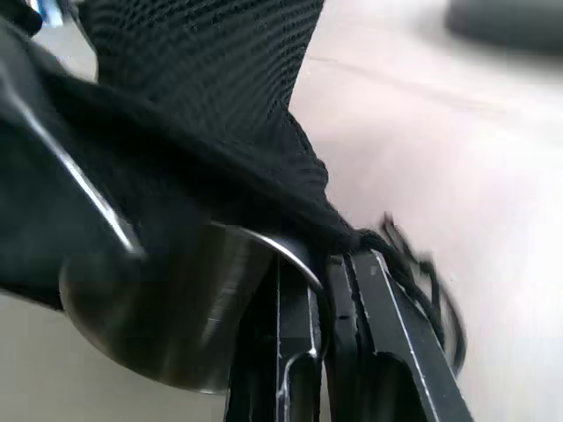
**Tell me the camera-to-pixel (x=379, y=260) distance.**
7.1 cm

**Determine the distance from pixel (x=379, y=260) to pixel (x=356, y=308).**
1.3 cm

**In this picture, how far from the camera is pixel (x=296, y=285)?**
6.7 cm

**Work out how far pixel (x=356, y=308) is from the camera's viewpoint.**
6.3 cm

